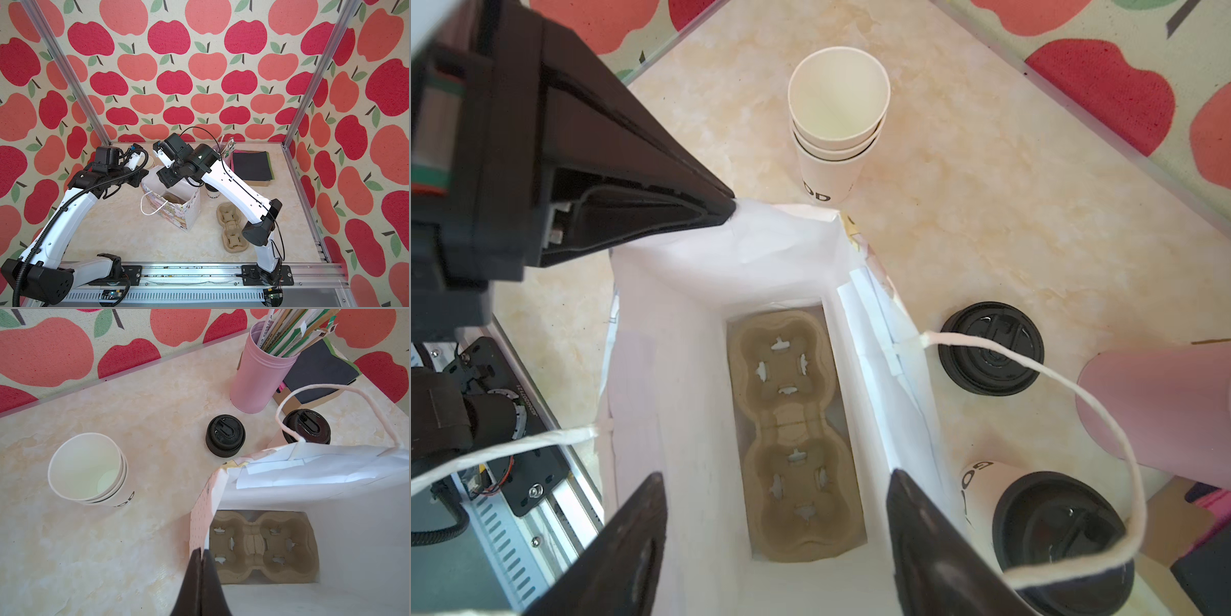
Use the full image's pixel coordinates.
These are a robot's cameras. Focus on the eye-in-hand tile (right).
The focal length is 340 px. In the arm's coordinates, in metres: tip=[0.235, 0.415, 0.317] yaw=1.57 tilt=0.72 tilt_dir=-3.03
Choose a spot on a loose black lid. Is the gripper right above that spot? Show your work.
Loose black lid: at (999, 377)
Spot straight below the gripper: (796, 413)
Offset right in the picture ≈ 0.198 m
Offset up in the picture ≈ 0.032 m
Picture right, in the arm's axes = (cos(yaw), sin(yaw)) = (cos(1.57), sin(1.57)) = (0.001, 1.000)
Picture up, in the arm's axes = (-sin(yaw), cos(yaw)) = (-1.000, 0.001)
Move = offset right · picture right + offset up · picture up = 0.198 · (0.001, 1.000) + 0.032 · (-1.000, 0.001) = (-0.032, 0.198) m
Goal = tip + move = (0.235, 0.415) + (-0.032, 0.198) = (0.203, 0.613) m
Distance to move = √((-0.032)² + 0.198²) = 0.201 m
Lined up (within 0.02 m)? 0.201 ≥ 0.02, so no
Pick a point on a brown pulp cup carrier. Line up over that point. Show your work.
Brown pulp cup carrier: at (789, 436)
Spot straight below the gripper: (796, 413)
Offset right in the picture ≈ -0.007 m
Offset up in the picture ≈ -0.022 m
Picture right, in the arm's axes = (cos(yaw), sin(yaw)) = (cos(1.57), sin(1.57)) = (0.001, 1.000)
Picture up, in the arm's axes = (-sin(yaw), cos(yaw)) = (-1.000, 0.001)
Move = offset right · picture right + offset up · picture up = -0.007 · (0.001, 1.000) + (-0.022) · (-1.000, 0.001) = (0.022, -0.007) m
Goal = tip + move = (0.235, 0.415) + (0.022, -0.007) = (0.257, 0.408) m
Distance to move = √(0.022² + (-0.007)²) = 0.023 m
Lined up to begin with (within 0.02 m)? 0.023 ≥ 0.02, so no
